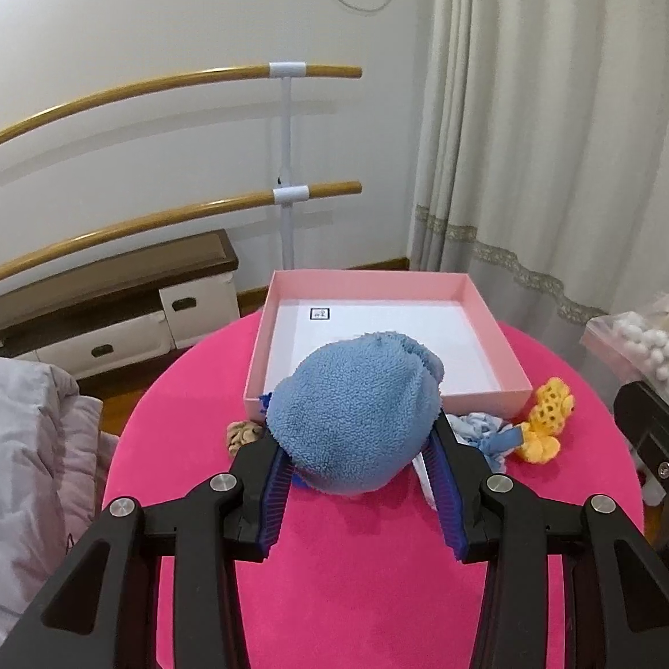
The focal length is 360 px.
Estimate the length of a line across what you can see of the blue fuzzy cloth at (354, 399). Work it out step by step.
True size ≈ 4.1 cm
Edge pixels: (313, 352), (409, 463)
Size in the image = √((409 - 313)² + (463 - 352)²) = 147 px
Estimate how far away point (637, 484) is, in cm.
25.6
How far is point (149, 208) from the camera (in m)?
1.196
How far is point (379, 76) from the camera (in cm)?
131.2
